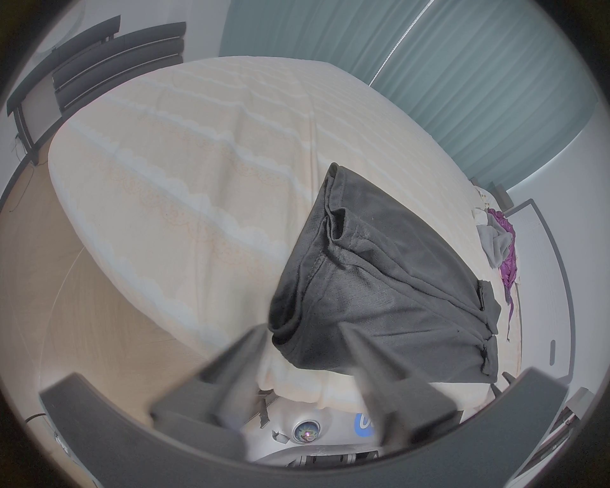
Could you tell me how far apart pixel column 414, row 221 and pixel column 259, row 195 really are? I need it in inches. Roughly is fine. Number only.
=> 8
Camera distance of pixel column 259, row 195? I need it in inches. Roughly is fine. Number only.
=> 5
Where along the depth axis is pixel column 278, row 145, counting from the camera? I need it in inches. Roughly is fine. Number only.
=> 7
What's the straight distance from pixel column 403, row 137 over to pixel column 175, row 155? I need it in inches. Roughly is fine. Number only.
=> 23
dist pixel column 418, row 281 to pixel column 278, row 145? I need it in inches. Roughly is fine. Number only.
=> 9
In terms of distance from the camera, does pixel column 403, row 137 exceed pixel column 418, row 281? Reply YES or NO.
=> YES
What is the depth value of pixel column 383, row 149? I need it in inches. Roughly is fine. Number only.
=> 12
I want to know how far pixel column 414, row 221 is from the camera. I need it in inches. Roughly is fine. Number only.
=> 8
